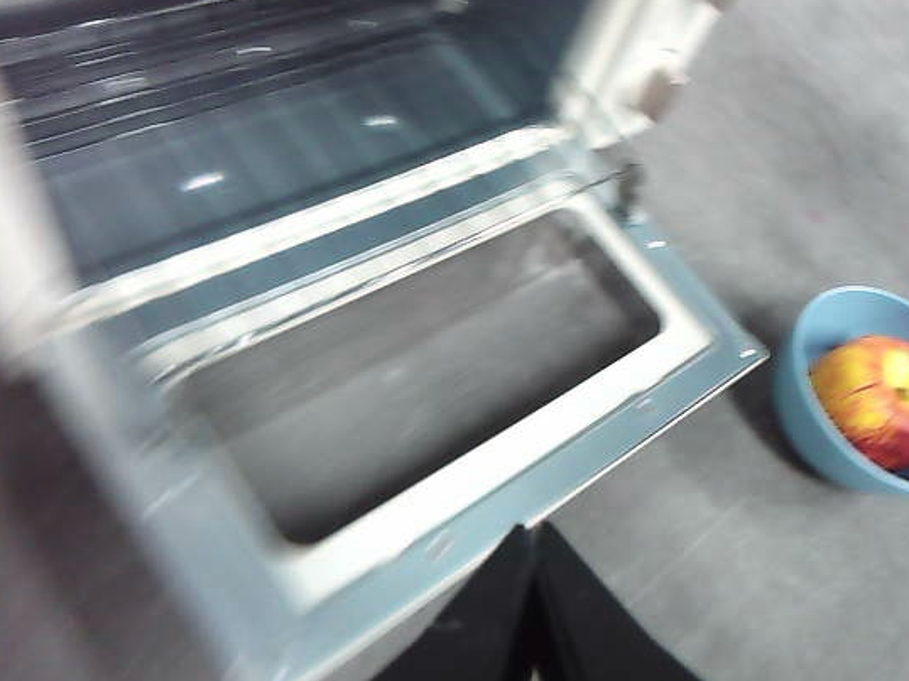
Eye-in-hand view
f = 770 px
[INFO] bowl pixel: [827, 326]
